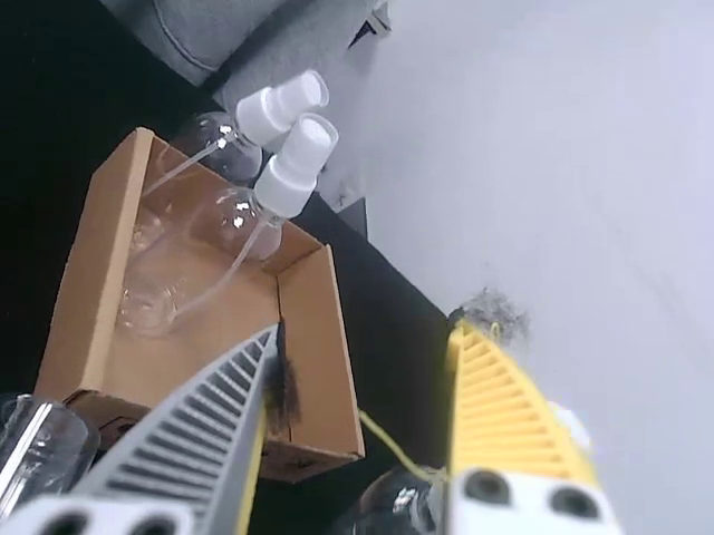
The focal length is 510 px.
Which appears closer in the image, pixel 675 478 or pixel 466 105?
pixel 675 478

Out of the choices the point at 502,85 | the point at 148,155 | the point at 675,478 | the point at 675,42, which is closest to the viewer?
the point at 148,155

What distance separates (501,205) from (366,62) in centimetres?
86.5

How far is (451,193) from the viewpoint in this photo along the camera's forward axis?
134.5 centimetres

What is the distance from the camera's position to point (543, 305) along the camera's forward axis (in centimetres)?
103.1

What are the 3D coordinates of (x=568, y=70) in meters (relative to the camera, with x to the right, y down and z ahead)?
(0.541, -0.464, 1.238)

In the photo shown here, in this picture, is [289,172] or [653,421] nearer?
[289,172]

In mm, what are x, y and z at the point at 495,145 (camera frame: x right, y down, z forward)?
(386, -299, 1305)

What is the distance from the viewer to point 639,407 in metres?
0.834

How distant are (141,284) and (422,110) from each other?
1389 mm

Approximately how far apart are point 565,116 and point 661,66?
0.208 m

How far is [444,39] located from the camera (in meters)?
1.572

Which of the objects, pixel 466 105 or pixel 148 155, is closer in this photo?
pixel 148 155

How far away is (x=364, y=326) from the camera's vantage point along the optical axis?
1.522 feet

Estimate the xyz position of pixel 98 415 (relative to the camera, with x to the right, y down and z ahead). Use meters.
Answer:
(-0.093, 0.058, 0.192)

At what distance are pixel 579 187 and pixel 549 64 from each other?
15.26 inches

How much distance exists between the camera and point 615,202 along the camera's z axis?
1.028 metres

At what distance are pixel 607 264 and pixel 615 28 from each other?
605mm

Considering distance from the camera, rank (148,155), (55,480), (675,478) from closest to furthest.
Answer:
(55,480)
(148,155)
(675,478)

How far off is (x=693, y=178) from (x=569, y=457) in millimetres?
1065

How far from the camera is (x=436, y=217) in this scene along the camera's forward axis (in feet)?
4.398

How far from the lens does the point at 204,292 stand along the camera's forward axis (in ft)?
1.073

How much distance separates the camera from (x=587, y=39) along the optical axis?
4.048 feet
